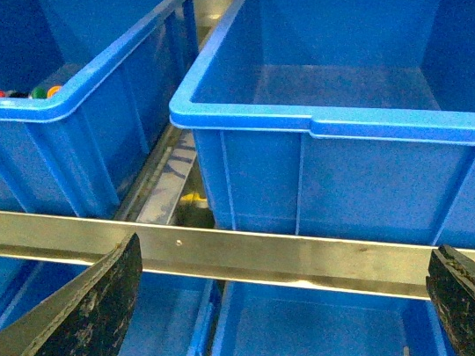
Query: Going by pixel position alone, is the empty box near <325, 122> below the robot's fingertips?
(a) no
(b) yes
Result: a
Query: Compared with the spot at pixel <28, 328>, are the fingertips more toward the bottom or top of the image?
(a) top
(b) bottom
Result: a
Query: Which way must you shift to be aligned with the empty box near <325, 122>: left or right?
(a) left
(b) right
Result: b
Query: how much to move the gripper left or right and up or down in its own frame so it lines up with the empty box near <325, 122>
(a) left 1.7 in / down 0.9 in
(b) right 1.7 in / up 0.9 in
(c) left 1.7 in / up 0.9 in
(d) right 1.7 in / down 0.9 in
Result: d
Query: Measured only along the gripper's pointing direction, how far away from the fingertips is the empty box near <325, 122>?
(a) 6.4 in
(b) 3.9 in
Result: a
